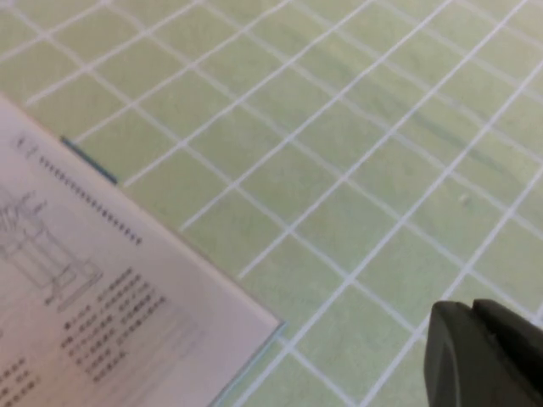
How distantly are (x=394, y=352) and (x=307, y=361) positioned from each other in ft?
0.144

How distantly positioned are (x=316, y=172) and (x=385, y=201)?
4.4 centimetres

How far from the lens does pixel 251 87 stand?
0.338 m

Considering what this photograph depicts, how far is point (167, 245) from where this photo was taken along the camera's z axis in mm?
247

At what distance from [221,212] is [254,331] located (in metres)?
0.076

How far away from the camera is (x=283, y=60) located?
35.5cm

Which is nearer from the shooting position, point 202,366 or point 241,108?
point 202,366

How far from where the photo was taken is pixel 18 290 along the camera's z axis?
22.6 centimetres

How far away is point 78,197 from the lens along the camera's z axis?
254 millimetres

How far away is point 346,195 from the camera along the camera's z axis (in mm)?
300

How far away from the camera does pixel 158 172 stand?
29.0 cm

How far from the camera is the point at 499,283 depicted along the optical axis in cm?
27.9

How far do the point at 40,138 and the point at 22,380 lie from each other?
12.6 centimetres

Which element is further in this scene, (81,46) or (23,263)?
(81,46)

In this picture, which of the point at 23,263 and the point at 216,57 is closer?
the point at 23,263

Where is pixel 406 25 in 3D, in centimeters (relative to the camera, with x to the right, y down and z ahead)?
(10.5, -13.9, 38.8)

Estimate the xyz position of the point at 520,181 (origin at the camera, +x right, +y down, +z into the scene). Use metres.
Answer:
(0.156, -0.018, 0.319)

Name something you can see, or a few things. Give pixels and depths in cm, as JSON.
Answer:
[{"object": "green grid-patterned tabletop", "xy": [356, 169], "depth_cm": 31.1}]
